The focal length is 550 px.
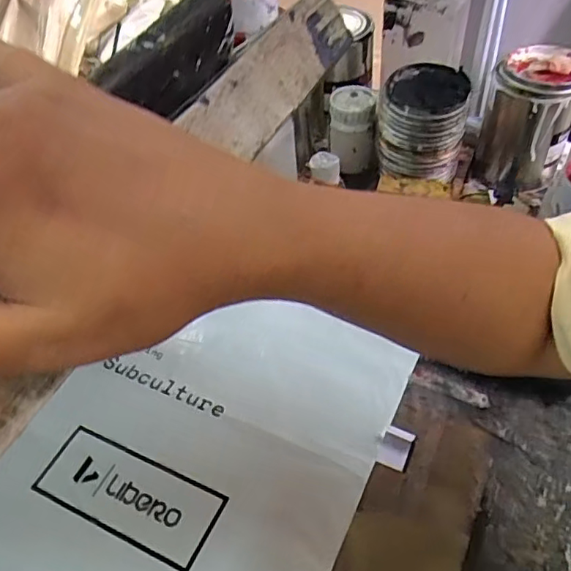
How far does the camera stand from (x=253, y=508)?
50.7cm

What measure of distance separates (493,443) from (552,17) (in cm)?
229.3

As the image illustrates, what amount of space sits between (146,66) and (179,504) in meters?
0.398

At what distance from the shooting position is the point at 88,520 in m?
0.510

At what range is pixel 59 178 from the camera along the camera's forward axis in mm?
172

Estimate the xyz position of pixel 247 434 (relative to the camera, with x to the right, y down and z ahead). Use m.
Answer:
(-0.037, 0.147, 0.545)

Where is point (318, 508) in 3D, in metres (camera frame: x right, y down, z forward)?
(0.030, 0.203, 0.502)

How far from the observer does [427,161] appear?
68.4 centimetres

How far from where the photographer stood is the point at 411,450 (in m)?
0.519

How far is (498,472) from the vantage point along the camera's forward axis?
0.506 m

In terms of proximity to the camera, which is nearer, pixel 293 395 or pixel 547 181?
pixel 293 395

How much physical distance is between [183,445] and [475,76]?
86.43 inches

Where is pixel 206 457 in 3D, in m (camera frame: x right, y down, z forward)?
(-0.077, 0.167, 0.537)

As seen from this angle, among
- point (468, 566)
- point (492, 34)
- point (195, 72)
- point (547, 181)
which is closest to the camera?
point (195, 72)

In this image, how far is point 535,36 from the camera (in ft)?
7.530

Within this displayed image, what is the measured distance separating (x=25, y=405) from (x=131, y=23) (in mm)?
1491

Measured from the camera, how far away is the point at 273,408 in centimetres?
56.9

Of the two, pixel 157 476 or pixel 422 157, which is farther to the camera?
pixel 422 157

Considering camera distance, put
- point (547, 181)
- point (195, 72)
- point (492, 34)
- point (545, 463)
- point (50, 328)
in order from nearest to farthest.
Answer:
point (50, 328) < point (195, 72) < point (545, 463) < point (547, 181) < point (492, 34)

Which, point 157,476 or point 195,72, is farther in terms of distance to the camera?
point 157,476

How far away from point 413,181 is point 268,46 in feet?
1.482

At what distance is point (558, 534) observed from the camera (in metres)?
0.465

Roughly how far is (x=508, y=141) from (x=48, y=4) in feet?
3.970
